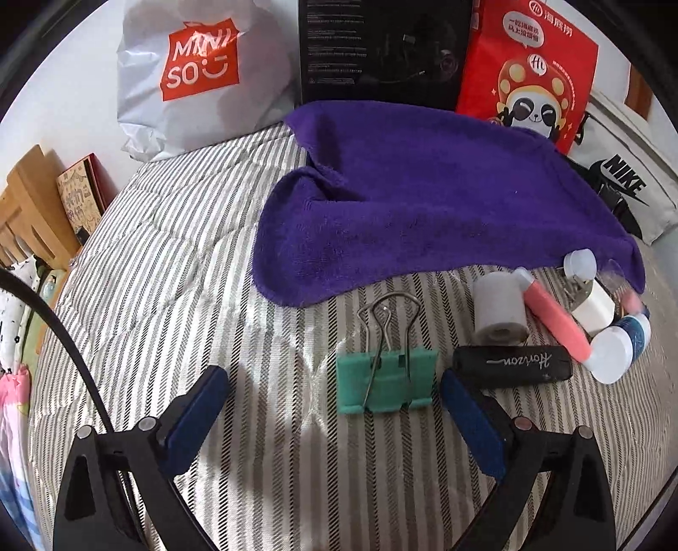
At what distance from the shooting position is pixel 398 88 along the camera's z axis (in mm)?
245

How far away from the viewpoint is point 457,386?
0.303ft

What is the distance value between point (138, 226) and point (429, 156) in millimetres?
282

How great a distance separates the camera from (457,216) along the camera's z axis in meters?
0.12

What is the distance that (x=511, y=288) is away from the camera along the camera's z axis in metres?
0.11

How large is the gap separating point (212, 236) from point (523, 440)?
0.654 ft

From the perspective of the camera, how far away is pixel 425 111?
0.23 metres

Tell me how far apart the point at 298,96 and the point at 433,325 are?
0.32 meters

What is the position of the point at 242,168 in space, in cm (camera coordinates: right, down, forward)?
(-8.7, -11.9, 21.5)

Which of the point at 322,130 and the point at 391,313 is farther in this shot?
the point at 322,130

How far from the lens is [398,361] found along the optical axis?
4.00 inches

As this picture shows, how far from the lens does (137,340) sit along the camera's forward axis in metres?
0.12

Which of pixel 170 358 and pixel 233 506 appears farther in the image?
pixel 170 358

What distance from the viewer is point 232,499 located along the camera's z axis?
79 mm

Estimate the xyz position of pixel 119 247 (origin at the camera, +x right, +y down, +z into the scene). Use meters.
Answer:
(-0.186, -0.040, 0.165)

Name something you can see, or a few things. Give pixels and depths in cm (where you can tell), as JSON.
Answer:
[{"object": "white Miniso bag", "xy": [187, 81]}, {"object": "black stick", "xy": [512, 365], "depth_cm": 10.2}, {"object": "purple towel", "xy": [432, 204]}, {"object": "blue-and-white bottle", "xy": [617, 346]}, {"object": "green binder clip", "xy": [387, 378], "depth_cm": 10.1}, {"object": "coral tube", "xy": [553, 314], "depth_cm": 11.5}]

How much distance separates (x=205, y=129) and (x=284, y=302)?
24.9 cm
